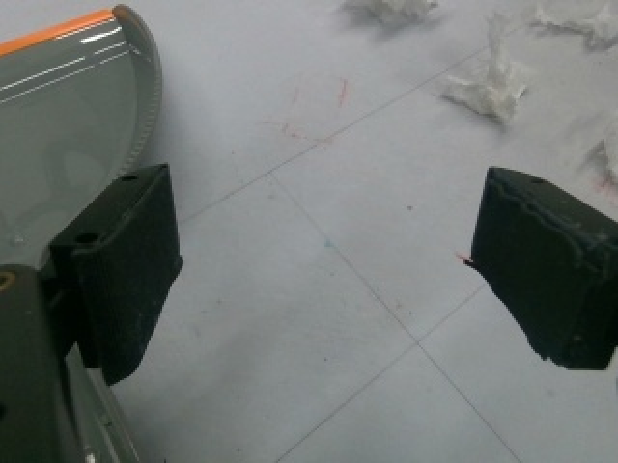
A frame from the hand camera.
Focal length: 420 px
From the look of it, the point at (416,269) is 16.4 cm from the camera.
From the look of it, the orange rubber lip near (4,49) is 20.4 cm from the camera.
From the look of it, the point at (242,400) is 13.7 cm from the camera.
From the look of it, the point at (562,384) is 14.6 cm from the camera.
From the look of it, the point at (259,267) is 16.1 cm from the camera.
From the look of it, the point at (116,419) is 13.0 cm from the camera.
Measured from the camera, the point at (147,130) is 14.8 cm away.
The point at (489,136) is at a depth of 19.9 cm.
